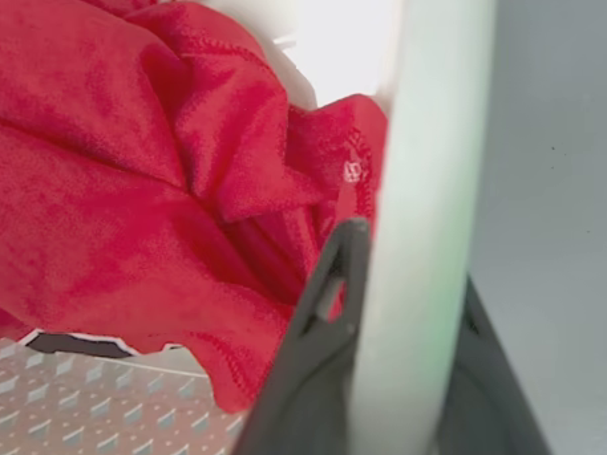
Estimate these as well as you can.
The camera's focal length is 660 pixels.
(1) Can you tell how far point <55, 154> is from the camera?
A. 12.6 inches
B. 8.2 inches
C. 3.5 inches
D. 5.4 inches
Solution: B
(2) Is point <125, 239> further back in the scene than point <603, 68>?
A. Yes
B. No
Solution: B
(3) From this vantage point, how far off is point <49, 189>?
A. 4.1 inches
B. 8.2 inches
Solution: B
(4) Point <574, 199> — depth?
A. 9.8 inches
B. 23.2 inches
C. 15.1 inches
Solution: C
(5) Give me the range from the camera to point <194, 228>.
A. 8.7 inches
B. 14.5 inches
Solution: A
